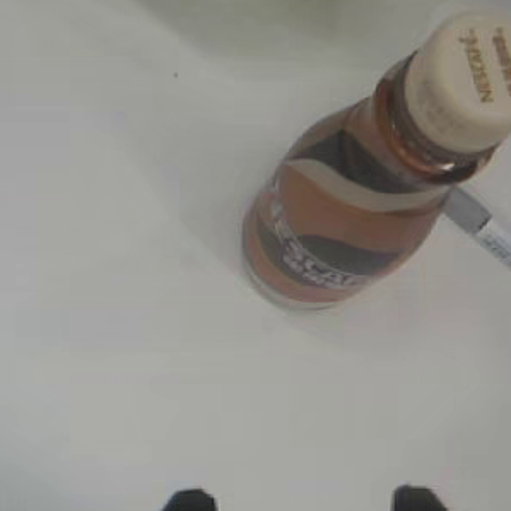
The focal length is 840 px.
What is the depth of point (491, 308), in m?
0.386
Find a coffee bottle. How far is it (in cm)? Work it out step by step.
Position in the image: (359, 190)
Opposite edges: (342, 111), (441, 210)
Apparent size = √((441 − 342)² + (210 − 111)²) = 140 px
Real size ≈ 4.3 cm
Distance = focal length × real size ÷ apparent size = 840 × 4.3 ÷ 140 = 25.8 cm
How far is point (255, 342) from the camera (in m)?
0.351
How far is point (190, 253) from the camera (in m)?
0.350
